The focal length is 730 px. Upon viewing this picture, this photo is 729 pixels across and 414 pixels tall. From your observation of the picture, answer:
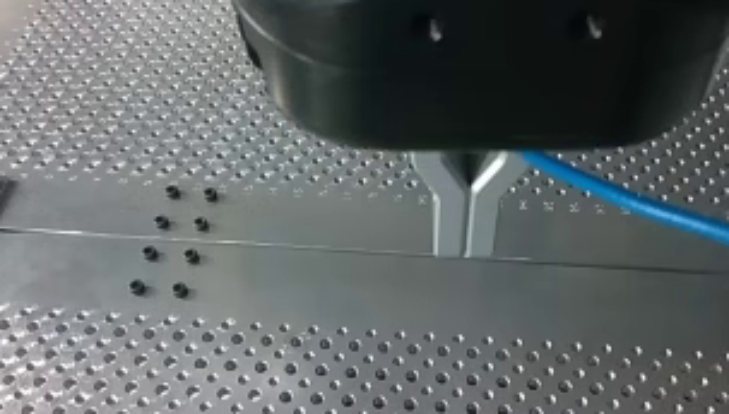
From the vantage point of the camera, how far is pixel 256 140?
0.625m

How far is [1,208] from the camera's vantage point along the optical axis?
0.584 m

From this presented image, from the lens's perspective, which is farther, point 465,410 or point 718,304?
point 718,304

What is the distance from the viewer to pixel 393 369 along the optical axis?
0.483 m

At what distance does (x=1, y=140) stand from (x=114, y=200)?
0.422 feet

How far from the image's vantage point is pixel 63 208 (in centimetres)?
58.3

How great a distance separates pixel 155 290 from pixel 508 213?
26.9 cm

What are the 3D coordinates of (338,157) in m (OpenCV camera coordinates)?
(-0.022, -0.041, 0.610)

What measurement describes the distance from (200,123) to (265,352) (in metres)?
0.235

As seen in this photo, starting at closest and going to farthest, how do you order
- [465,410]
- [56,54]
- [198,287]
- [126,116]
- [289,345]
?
[465,410]
[289,345]
[198,287]
[126,116]
[56,54]

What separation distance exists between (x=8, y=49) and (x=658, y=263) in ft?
2.005

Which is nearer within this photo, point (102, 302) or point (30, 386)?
point (30, 386)

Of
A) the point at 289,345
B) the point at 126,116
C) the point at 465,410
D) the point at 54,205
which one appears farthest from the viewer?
the point at 126,116

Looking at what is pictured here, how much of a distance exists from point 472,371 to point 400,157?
0.665 ft

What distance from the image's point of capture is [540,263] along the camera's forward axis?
0.533 metres

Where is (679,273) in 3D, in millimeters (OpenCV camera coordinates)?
(230, 48, 523)

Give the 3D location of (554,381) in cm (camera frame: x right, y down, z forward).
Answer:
(12.5, 11.5, 47.3)

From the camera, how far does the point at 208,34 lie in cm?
72.0

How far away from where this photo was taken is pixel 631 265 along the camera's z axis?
0.529m

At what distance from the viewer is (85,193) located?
592mm

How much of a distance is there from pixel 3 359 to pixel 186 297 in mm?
121

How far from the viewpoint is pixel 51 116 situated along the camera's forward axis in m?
0.652

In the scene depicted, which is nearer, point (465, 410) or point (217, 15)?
point (465, 410)
